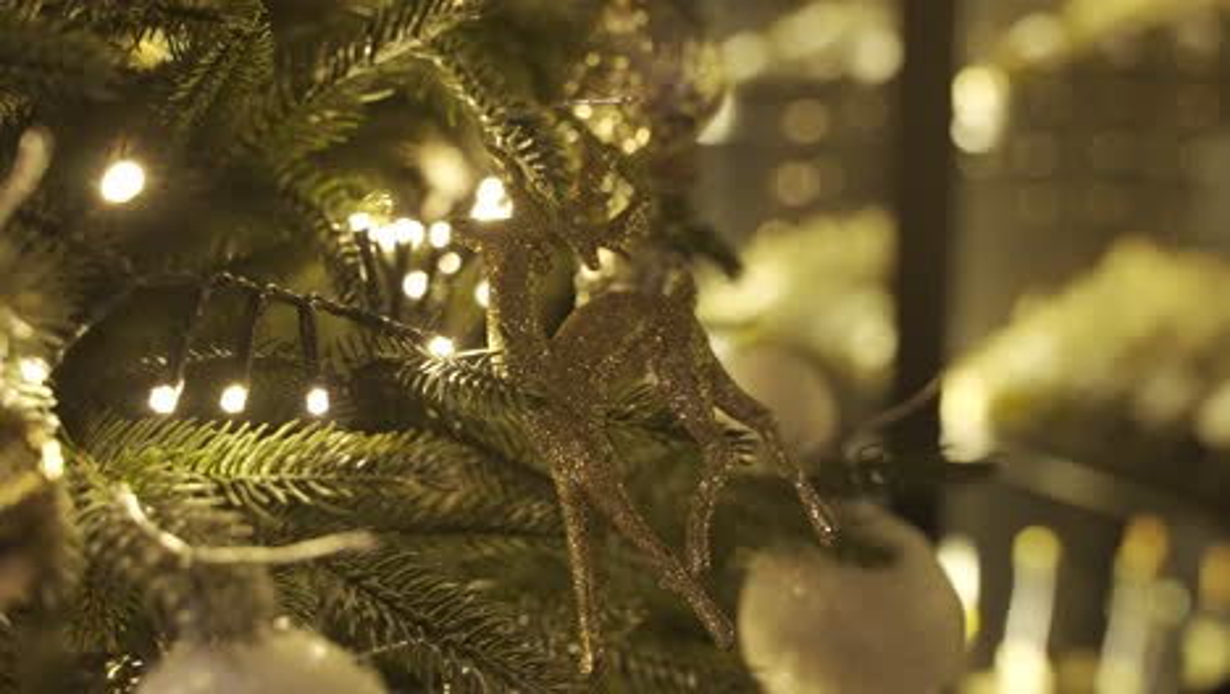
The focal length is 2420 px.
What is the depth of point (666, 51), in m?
0.813
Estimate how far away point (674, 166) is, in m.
0.822
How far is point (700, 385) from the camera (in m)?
0.637
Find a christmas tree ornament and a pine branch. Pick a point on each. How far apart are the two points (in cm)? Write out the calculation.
Christmas tree ornament: pixel (595, 379), depth ≈ 63.2 cm
Pine branch: pixel (340, 474), depth ≈ 62.5 cm
Gap in the image plane ≈ 7.0 cm
Depth gap = 63.2 - 62.5 = 0.7 cm
Straight-line distance = sqrt(gap in the image plane^2 + depth gap^2) = sqrt(7.0^2 + 0.7^2) = 7.0 cm
